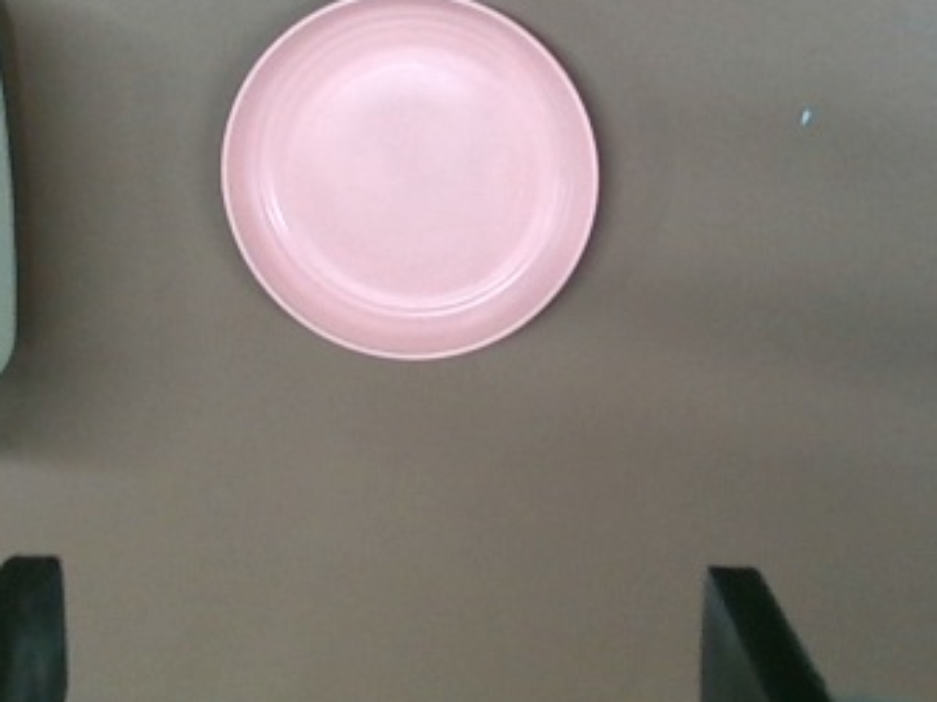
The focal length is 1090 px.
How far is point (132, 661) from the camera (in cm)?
67.0
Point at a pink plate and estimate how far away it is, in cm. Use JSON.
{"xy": [412, 177], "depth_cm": 59.0}
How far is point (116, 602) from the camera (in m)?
0.661
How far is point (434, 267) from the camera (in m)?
0.600
